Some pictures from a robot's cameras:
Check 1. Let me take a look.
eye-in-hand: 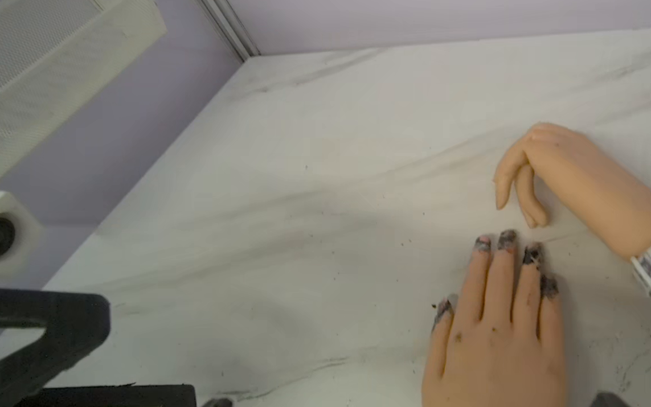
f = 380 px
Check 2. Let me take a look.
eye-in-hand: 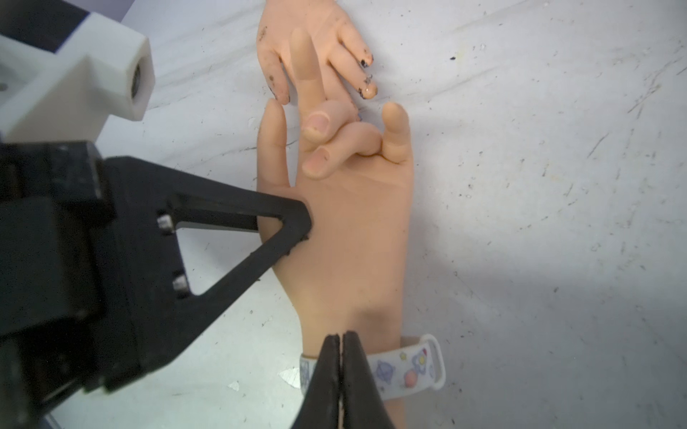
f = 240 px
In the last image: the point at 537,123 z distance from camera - 6 inches
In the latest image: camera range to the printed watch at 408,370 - 4 inches
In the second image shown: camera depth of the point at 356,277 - 5 inches
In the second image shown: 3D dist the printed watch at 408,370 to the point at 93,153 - 5 inches
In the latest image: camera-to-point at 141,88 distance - 5 inches
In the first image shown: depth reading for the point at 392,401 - 10 inches
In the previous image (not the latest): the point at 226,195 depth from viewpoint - 20 inches
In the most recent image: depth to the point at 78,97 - 4 inches
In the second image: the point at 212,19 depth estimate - 12 inches
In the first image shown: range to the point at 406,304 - 12 inches
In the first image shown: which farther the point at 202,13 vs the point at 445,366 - The point at 202,13
